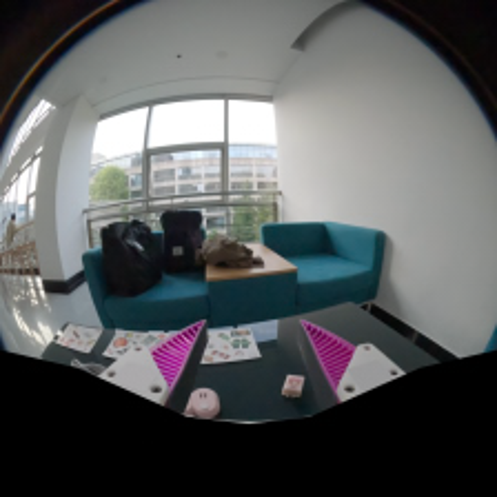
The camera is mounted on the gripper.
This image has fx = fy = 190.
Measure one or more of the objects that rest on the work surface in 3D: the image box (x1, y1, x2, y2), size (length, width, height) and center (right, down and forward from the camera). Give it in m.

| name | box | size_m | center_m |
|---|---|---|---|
| small pink box | [282, 375, 304, 397] | [0.044, 0.039, 0.034] | [0.095, 0.296, 0.325] |

